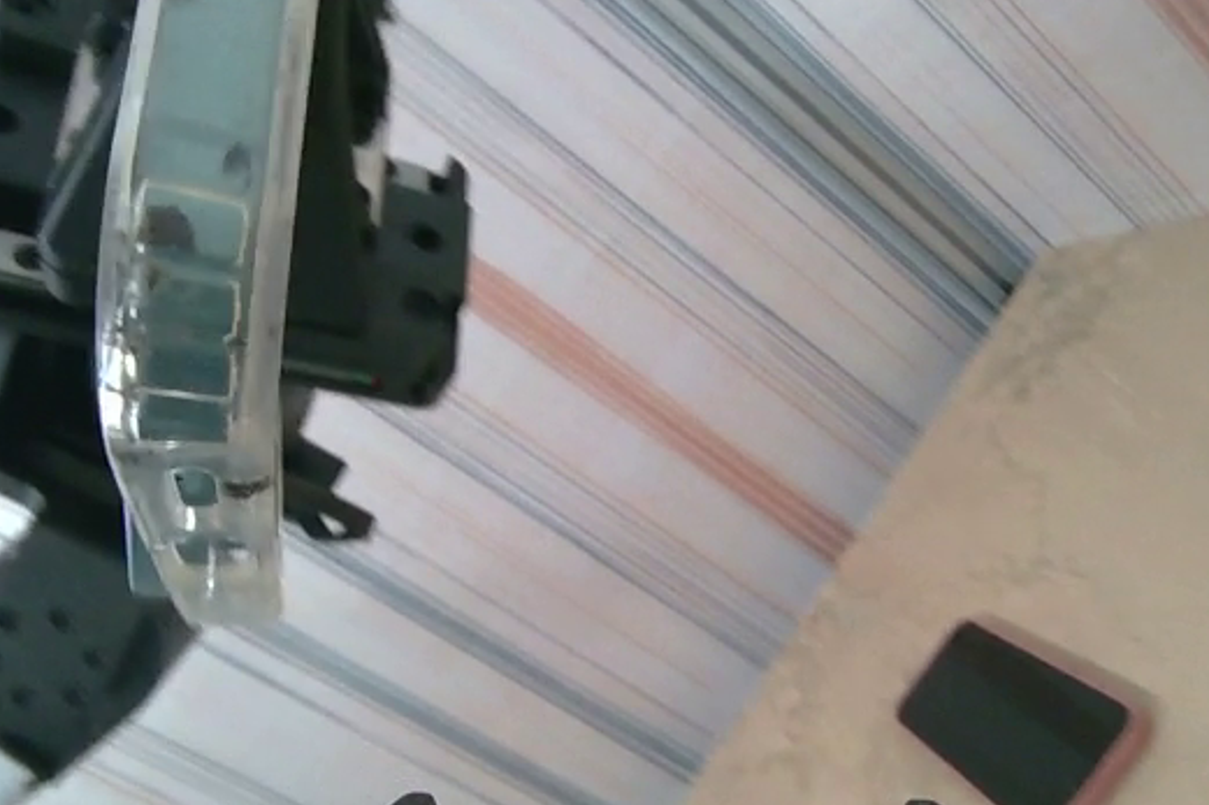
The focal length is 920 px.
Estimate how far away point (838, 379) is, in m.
0.75
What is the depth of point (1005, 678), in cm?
46.2
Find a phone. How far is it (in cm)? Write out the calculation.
Location: (1036, 727)
Endpoints: (975, 787), (1073, 657)
Size in pixels = √((1073 − 975)² + (787 − 657)²) = 163 px
True size ≈ 8.0 cm
Depth = focal length × true size / size in pixels = 920 × 8.0 / 163 = 45.2 cm
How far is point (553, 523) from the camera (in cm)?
71.2
